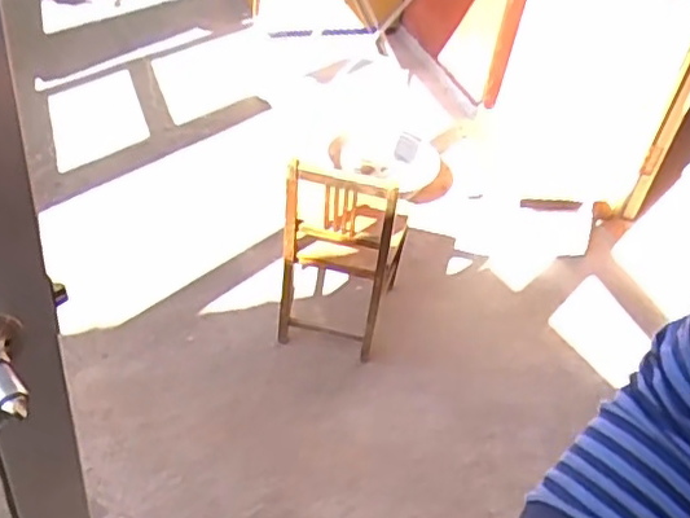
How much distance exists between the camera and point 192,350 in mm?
1696

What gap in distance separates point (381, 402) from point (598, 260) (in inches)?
31.19

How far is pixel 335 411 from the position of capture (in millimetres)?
1648

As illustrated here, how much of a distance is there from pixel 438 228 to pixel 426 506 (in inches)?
33.66

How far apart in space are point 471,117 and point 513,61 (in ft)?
1.40

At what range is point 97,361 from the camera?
163.8 cm

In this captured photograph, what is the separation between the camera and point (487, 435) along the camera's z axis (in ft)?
5.00

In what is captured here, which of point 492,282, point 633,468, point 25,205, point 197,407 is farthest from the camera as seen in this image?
point 492,282

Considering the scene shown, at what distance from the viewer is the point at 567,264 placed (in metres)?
2.02

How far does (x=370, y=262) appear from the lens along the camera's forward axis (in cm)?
158.2

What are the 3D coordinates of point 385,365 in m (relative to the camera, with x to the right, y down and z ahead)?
(0.091, 0.243, 1.683)

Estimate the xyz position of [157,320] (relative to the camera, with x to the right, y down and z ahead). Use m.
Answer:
(-0.449, 0.147, 1.770)

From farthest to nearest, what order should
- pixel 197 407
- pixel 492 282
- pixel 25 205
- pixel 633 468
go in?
pixel 492 282 → pixel 197 407 → pixel 25 205 → pixel 633 468

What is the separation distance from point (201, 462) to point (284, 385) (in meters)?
0.26

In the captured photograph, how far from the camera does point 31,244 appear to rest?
478 mm

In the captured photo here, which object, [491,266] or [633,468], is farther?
[491,266]

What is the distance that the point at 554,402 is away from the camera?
64.08 inches

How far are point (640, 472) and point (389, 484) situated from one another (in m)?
1.14

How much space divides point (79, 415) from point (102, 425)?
5.0 cm

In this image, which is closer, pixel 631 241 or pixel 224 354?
pixel 224 354

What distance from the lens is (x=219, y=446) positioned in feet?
4.96

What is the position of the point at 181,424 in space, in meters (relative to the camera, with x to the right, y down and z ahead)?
(-0.344, 0.348, 1.560)

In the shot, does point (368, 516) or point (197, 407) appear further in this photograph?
point (197, 407)
